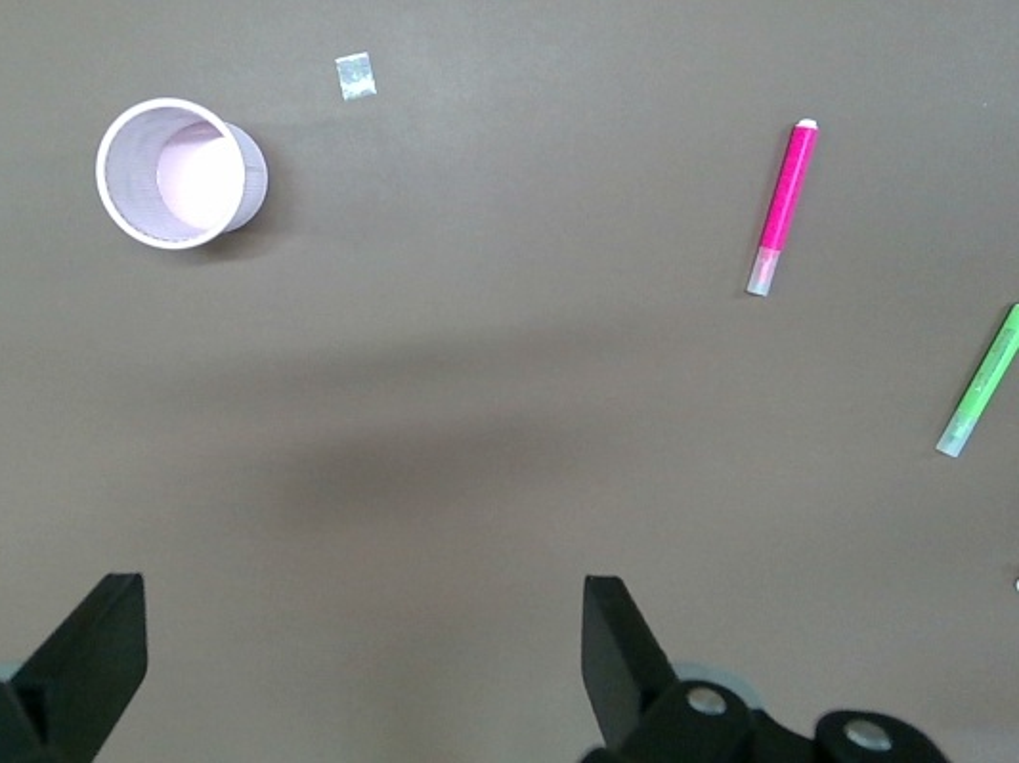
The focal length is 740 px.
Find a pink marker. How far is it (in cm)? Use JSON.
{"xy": [803, 136], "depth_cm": 53.4}
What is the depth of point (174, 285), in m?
0.552
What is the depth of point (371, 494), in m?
0.581
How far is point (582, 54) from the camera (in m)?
0.529
